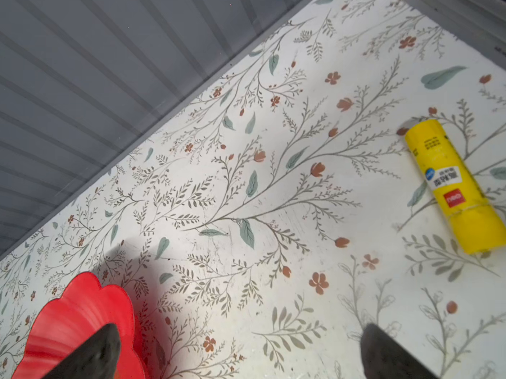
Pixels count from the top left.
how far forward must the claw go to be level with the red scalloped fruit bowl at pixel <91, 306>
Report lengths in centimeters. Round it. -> The red scalloped fruit bowl at pixel <91, 306> is 17 cm ahead.
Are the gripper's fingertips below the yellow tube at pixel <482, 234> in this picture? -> Yes.
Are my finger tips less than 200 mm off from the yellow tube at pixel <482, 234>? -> Yes.
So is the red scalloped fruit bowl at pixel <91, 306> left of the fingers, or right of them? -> That's left.
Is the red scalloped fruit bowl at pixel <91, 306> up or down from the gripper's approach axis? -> In the end effector's frame, the vertical direction toward the red scalloped fruit bowl at pixel <91, 306> is down.
